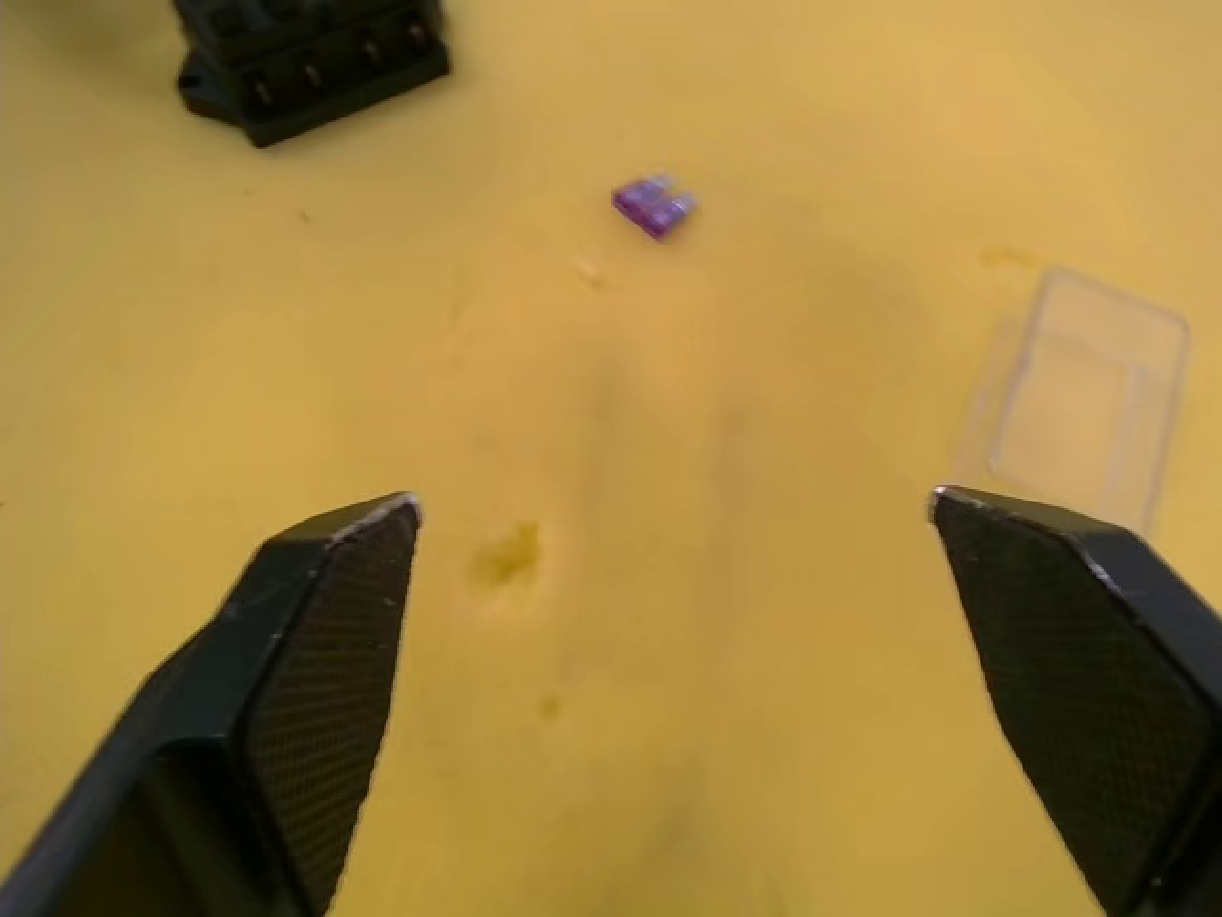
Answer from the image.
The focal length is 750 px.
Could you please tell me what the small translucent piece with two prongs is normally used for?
Protecting an electrical circuit
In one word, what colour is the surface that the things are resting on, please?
Yellow
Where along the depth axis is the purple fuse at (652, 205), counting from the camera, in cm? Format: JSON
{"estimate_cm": 20.9}
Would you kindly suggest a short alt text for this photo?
Robot gripper above a few small items
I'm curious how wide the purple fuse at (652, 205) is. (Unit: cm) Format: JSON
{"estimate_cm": 1.9}
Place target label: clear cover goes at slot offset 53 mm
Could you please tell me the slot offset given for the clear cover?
The slot offset given for the clear cover is 53 mm.
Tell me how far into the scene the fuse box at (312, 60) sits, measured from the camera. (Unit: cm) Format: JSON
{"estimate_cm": 20.6}
